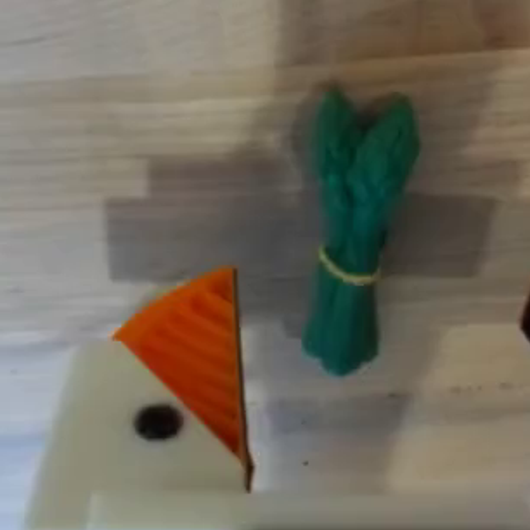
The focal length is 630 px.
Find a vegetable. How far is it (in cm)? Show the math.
Position in the image: (352, 229)
Endpoints: (320, 363), (370, 113)
Span in pixels = sqrt((370 - 320)^2 + (363 - 113)^2) = 255 px
Actual span: about 8.8 cm
Depth = focal length * actual span / span in pixels = 630 * 8.8 / 255 = 21.7 cm
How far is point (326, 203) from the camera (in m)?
0.20
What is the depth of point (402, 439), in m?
0.28
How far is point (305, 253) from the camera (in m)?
0.23
